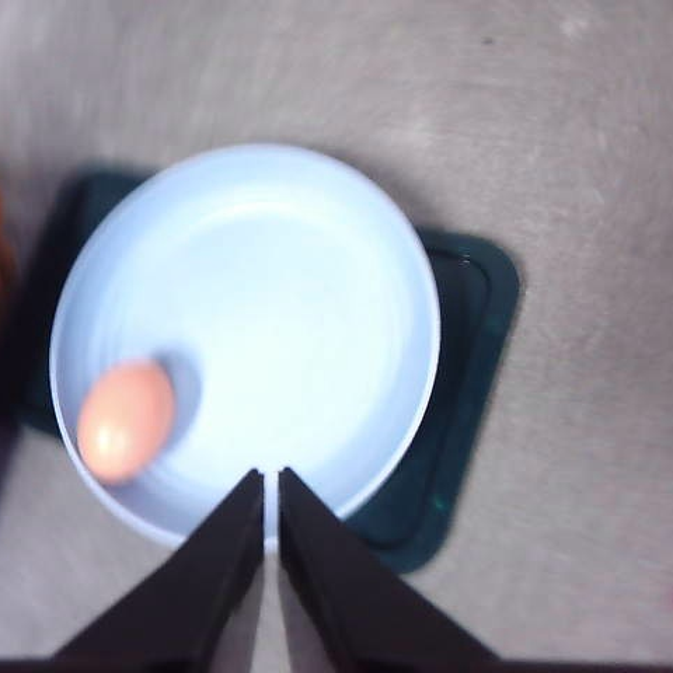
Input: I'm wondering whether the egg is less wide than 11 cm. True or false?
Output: true
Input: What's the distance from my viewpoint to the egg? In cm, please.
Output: 29.7
